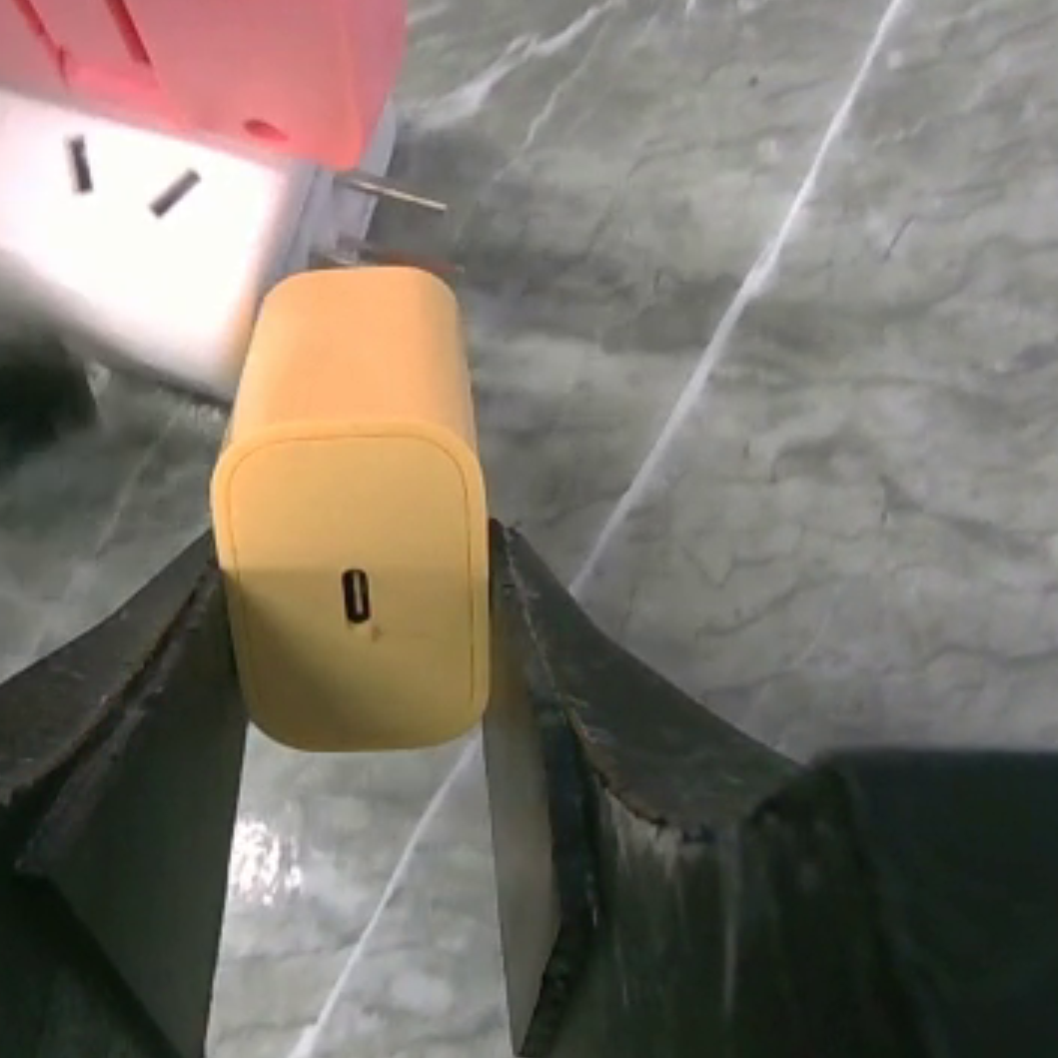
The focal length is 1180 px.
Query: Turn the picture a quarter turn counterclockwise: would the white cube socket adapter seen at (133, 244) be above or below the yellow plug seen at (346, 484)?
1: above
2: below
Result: 2: below
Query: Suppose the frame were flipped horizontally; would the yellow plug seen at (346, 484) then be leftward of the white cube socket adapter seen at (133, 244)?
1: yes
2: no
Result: 1: yes
